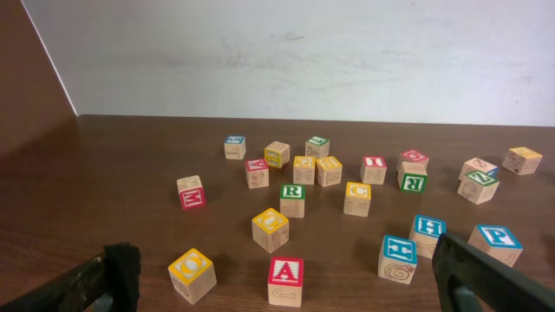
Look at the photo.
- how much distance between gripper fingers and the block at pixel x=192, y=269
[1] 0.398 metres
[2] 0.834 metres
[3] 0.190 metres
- 3
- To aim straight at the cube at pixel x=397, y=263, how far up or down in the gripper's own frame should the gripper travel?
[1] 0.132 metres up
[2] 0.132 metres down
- 2
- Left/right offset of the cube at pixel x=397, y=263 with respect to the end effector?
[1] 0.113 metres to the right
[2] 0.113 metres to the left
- 1
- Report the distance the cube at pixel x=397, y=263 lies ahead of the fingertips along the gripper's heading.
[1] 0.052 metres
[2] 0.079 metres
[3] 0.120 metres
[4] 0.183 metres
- 3
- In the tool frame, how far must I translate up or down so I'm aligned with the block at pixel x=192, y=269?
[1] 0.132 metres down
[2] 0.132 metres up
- 1
